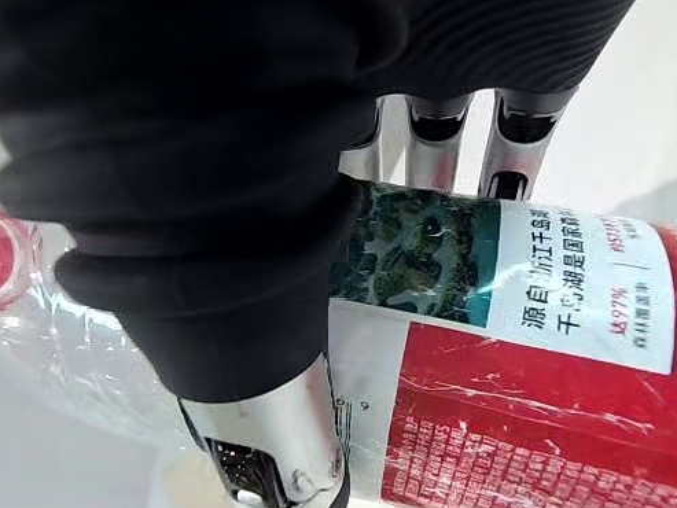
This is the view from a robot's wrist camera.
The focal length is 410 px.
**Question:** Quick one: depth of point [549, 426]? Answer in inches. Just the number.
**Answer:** 2.7

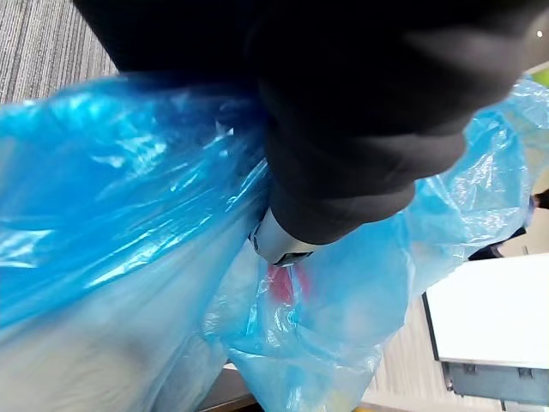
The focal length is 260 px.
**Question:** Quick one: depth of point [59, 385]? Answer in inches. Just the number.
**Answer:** 4.0

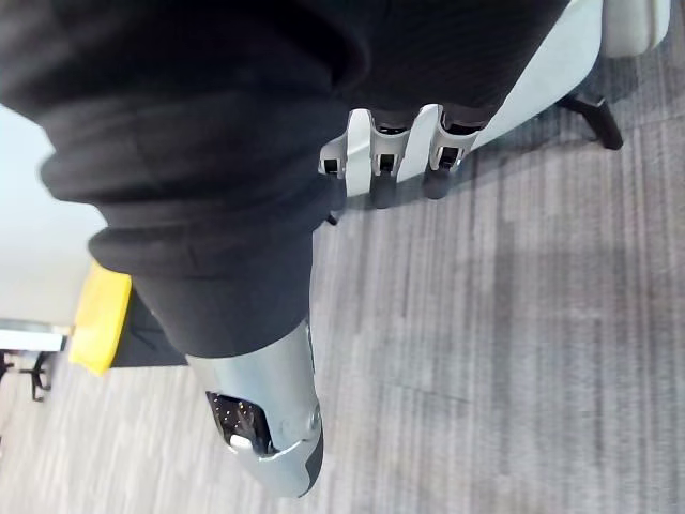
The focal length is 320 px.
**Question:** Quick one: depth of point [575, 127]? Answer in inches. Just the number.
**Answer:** 20.9

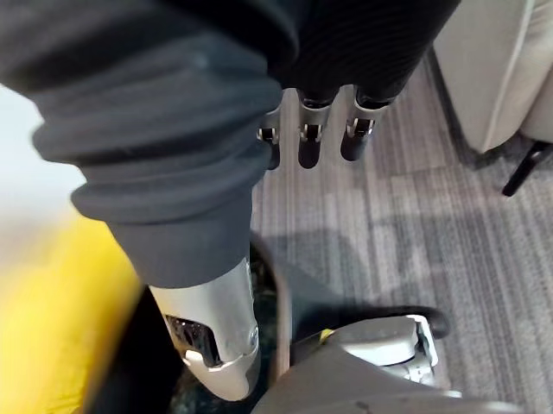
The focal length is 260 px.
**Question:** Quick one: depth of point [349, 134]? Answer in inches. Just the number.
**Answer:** 6.1

